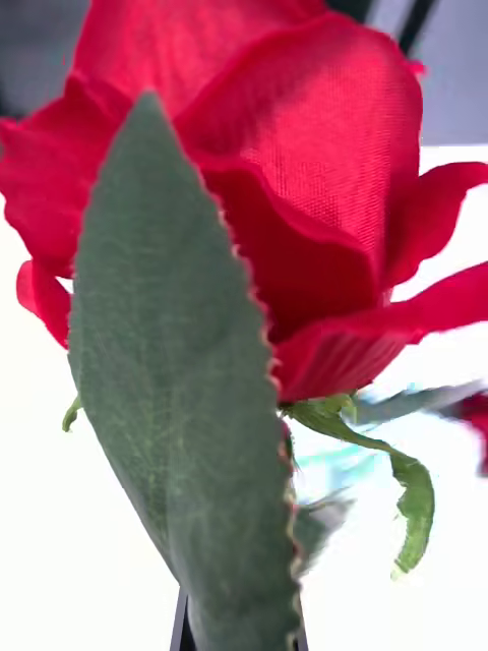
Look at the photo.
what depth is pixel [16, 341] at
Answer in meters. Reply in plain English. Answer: The camera sees pixel [16, 341] at a depth of 0.329 m.
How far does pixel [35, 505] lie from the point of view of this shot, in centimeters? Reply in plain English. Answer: In camera coordinates, pixel [35, 505] has a depth of 29.5 cm.
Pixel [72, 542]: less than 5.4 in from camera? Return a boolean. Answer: False
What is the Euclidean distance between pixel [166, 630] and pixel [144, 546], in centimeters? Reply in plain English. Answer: The vector from pixel [166, 630] to pixel [144, 546] has a length of 5.7 cm.
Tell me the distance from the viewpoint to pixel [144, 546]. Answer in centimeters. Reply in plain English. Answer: Pixel [144, 546] lies at roughly 29.8 cm from the camera.
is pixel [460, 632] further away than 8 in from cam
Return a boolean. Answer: True
